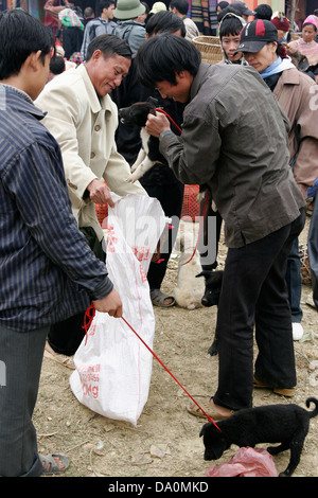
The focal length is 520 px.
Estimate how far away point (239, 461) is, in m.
2.340
